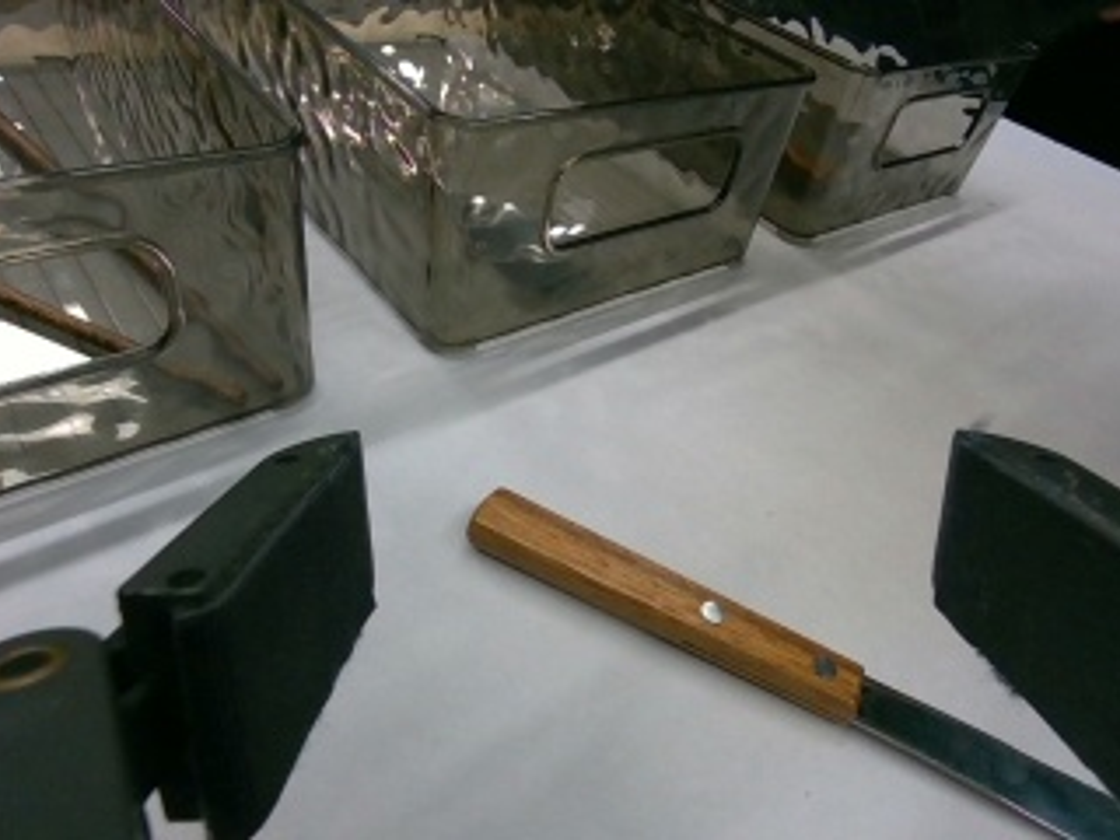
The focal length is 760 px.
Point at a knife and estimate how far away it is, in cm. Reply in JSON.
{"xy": [519, 533], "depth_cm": 18.2}
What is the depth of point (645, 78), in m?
0.337
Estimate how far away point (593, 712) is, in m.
0.164
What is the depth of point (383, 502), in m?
0.195
